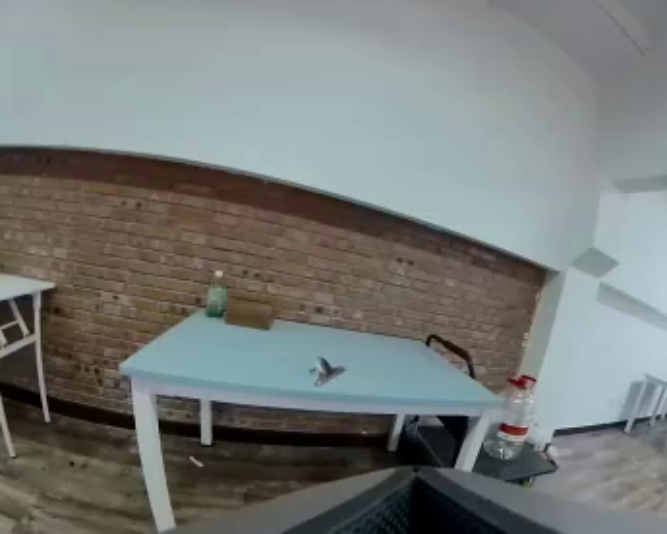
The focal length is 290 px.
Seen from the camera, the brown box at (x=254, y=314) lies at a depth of 48.4 in.
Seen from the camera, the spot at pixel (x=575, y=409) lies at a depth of 69.1 in.
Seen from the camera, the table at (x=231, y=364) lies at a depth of 32.6 in.
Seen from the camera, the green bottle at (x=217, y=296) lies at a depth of 50.2 in.
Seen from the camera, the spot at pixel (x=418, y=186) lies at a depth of 55.7 in.
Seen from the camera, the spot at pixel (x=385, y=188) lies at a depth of 54.9 in.
